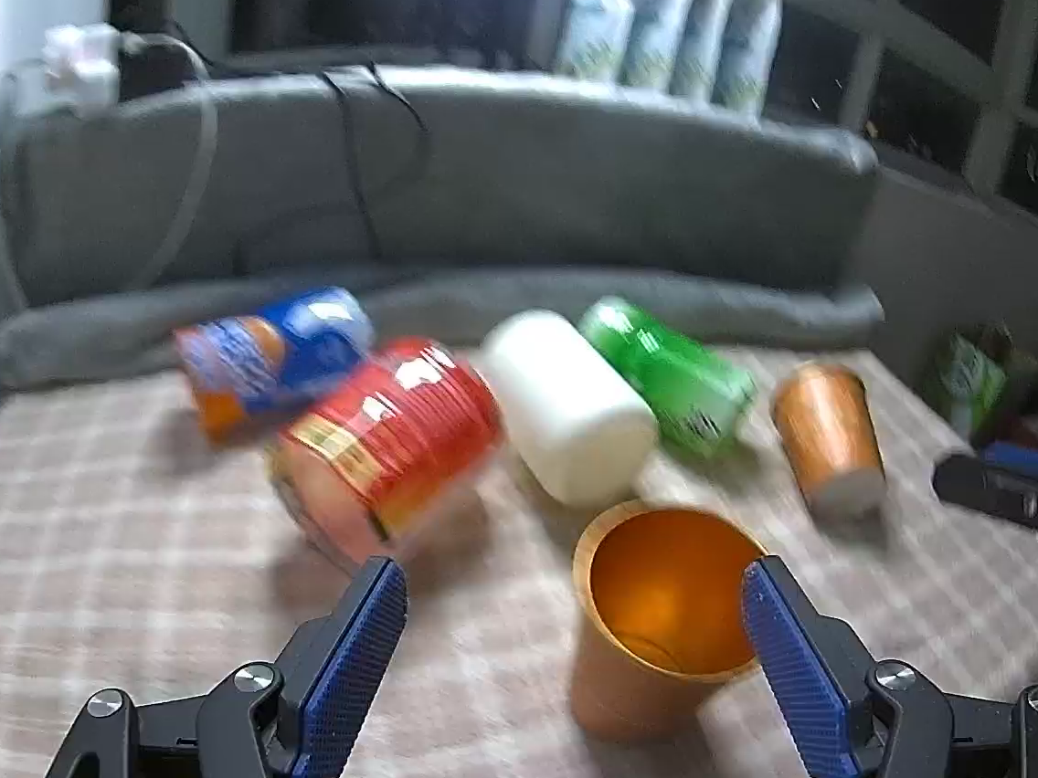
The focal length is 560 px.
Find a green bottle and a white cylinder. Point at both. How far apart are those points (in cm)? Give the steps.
Green bottle: at (700, 396), depth ≈ 34.0 cm
White cylinder: at (577, 425), depth ≈ 27.5 cm
Gap across the image ≈ 7.7 cm
Depth gap = 34.0 - 27.5 = 6.5 cm
Straight-line distance = √(gap across the image² + depth gap²) = √(7.7² + 6.5²) = 10.1 cm
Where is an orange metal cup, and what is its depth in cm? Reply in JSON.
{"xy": [659, 577], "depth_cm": 20.9}
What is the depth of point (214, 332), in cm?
28.2
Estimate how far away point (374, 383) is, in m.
0.24
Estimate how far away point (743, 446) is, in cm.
38.5
